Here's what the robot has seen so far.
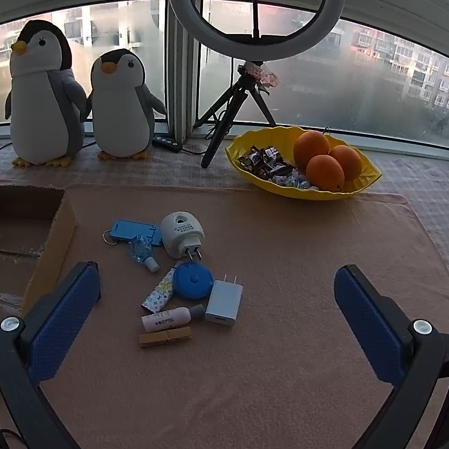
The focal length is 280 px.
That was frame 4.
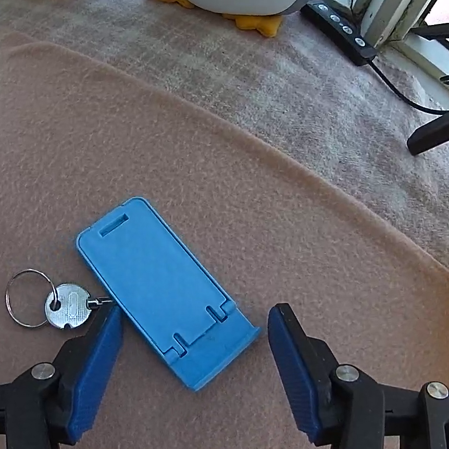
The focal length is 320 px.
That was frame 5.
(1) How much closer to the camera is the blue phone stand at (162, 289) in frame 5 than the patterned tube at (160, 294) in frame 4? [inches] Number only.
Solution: 7.4
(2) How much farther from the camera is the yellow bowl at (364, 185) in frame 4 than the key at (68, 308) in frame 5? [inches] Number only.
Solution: 14.1
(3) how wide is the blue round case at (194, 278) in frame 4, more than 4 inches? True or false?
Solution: False.
